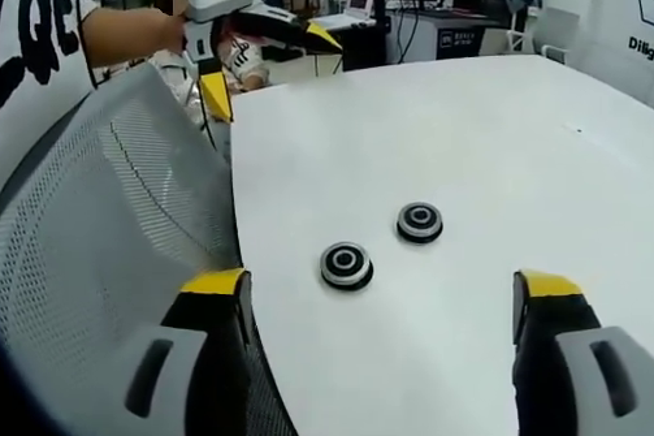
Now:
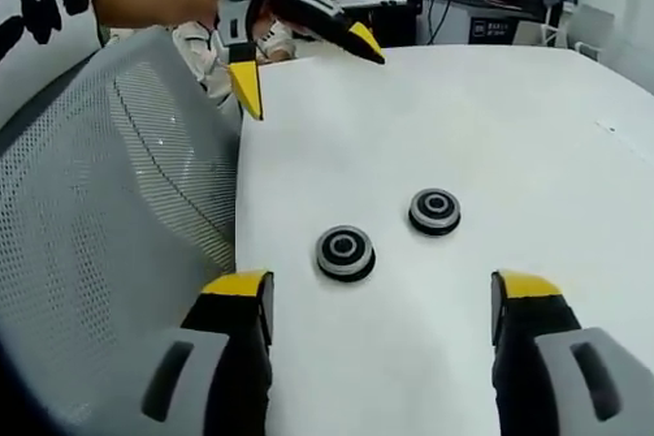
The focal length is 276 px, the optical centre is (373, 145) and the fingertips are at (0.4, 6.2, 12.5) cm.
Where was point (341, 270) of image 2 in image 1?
[344, 281]
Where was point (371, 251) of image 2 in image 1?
[368, 263]
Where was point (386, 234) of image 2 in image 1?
[378, 246]
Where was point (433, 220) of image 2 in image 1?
[419, 230]
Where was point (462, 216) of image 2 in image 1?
[444, 225]
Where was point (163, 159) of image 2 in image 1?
[157, 191]
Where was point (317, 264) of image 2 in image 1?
[322, 277]
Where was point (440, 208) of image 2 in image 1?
[424, 219]
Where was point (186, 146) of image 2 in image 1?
[177, 176]
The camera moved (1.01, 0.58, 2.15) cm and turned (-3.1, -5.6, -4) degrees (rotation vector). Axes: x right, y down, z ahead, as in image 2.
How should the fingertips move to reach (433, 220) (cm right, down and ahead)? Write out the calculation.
In image 1: (419, 230)
Lens distortion: small
Without the rotation = (419, 230) rotated by (3.1, 5.6, 4) degrees = (441, 219)
Parallax in x = 441 - 433 = 8 px, too small to triangulate
Depth ~ 21.1 cm
Right of the camera ~ 4.8 cm
Down from the camera ~ 6.0 cm
From the fingertips = (right, down, depth) - fingertips = (4.8, 6.0, 21.1) - (0.4, 6.2, 12.5) = (4.4, -0.2, 8.6) cm
Between the fingers? no
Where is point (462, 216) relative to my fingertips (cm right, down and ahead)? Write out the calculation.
In image 1: (444, 225)
Lens distortion: small
Without the rotation = (444, 225) rotated by (3.1, 5.6, 4) degrees = (467, 217)
Parallax in x = 467 - 462 = 5 px, too small to triangulate
Depth ~ 23.5 cm
Right of the camera ~ 8.0 cm
Down from the camera ~ 6.4 cm
From the fingertips = (right, down, depth) - fingertips = (8.0, 6.4, 23.5) - (0.4, 6.2, 12.5) = (7.6, 0.2, 11.0) cm
Between the fingers? no
